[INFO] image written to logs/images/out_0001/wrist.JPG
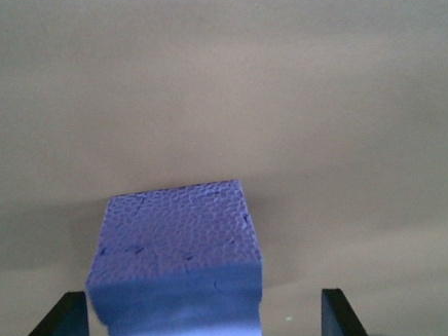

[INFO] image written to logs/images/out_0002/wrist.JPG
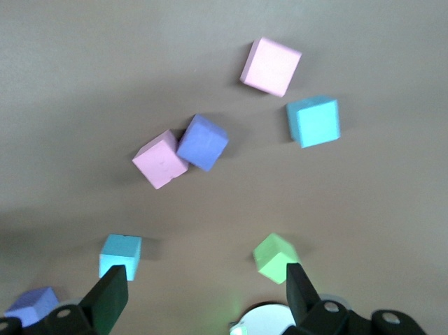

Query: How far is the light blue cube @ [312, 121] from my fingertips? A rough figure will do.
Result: It's 12 inches.
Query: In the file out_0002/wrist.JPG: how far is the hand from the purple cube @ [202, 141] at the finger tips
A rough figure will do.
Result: The purple cube @ [202, 141] is 10 inches away.
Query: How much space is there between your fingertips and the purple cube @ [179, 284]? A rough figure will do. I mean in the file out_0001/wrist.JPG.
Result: Around 1 inch, I'd say.
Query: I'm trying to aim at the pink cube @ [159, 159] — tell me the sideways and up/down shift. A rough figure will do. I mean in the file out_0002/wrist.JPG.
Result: I'd say 3 inches left and 2 inches up.
